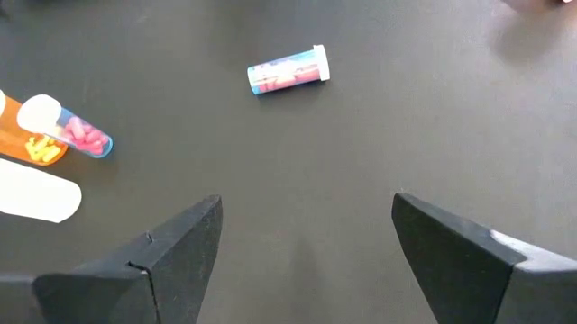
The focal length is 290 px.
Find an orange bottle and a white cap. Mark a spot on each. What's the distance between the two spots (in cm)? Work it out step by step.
Orange bottle: at (24, 145), depth ≈ 23.7 cm
White cap: at (41, 109), depth ≈ 20.0 cm
Difference across the image ≈ 5.0 cm
Depth difference = 23.7 - 20.0 = 3.7 cm
Total distance = √(difference across the image² + depth difference²) = √(5.0² + 3.7²) = 6.2 cm
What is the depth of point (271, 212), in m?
0.21
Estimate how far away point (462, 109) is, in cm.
21.1
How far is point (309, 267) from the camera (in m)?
0.19
